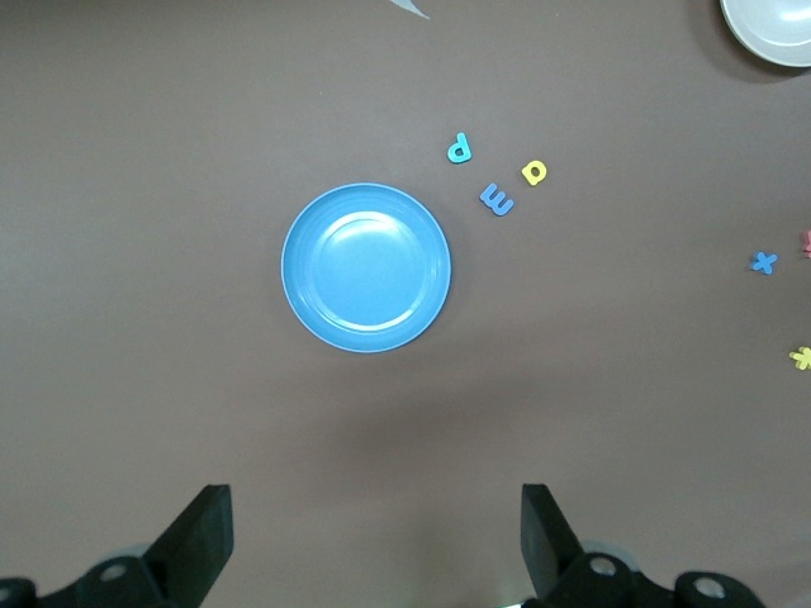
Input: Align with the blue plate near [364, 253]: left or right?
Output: Left.
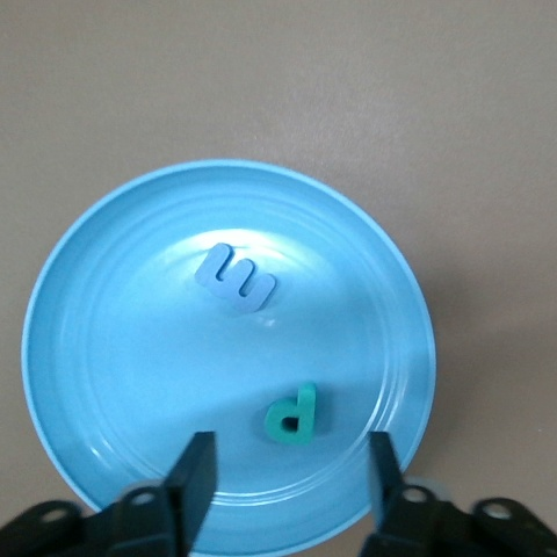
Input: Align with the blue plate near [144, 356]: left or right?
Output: Left.
